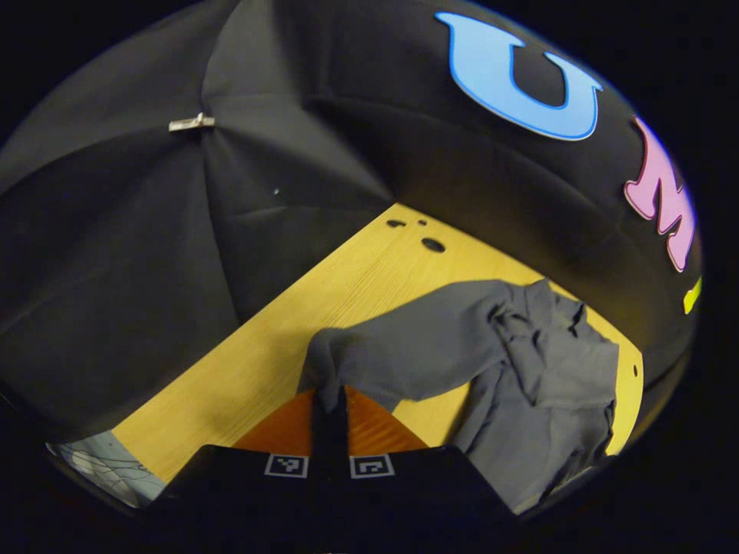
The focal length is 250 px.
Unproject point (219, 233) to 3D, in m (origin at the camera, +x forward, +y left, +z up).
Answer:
(0.493, 0.347, 0.120)

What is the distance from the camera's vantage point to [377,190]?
0.60 m

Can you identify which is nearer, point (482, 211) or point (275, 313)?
point (275, 313)

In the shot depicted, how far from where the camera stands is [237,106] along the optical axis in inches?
13.69

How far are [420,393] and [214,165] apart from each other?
1.955 feet

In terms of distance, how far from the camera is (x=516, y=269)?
0.53 m

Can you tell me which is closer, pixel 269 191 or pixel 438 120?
pixel 438 120

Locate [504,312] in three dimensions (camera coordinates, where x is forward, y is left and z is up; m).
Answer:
(0.359, -0.224, -0.062)

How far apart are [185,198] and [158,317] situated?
0.33 meters

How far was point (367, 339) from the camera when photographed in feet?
0.91

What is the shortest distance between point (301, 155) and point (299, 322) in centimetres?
44.9

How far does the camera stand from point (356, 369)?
238mm

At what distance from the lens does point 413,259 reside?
1.459 feet

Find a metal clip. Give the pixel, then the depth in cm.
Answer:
[191, 122], 29.8 cm

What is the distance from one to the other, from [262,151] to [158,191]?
25.0 centimetres

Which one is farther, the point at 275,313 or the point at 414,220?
the point at 414,220

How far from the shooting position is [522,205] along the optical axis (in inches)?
17.21

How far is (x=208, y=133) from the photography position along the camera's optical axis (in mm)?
349
